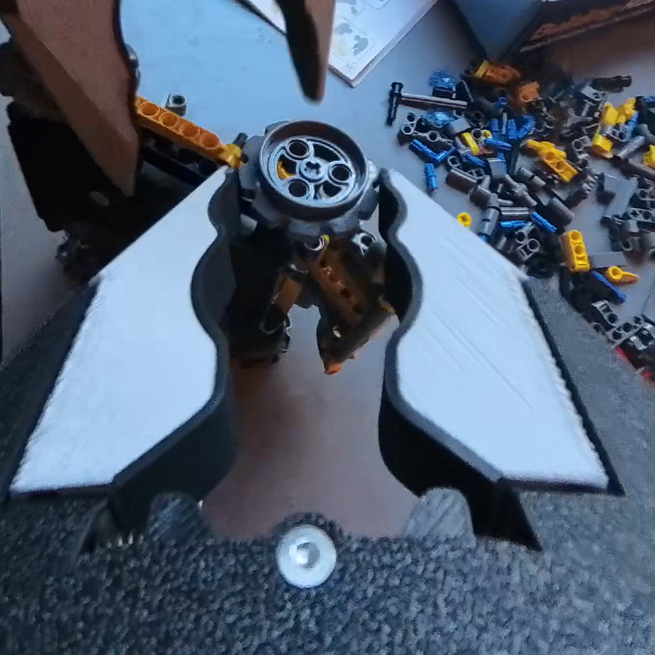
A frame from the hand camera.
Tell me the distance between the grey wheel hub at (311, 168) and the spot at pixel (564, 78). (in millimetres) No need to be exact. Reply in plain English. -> It's about 256 millimetres.
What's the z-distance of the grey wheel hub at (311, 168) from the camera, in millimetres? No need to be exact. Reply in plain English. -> Roughly 132 millimetres.
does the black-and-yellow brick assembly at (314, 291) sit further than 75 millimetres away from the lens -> yes
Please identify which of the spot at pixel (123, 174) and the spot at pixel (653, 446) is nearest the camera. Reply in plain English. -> Looks like the spot at pixel (653, 446).
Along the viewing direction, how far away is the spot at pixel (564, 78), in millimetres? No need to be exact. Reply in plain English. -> About 302 millimetres.
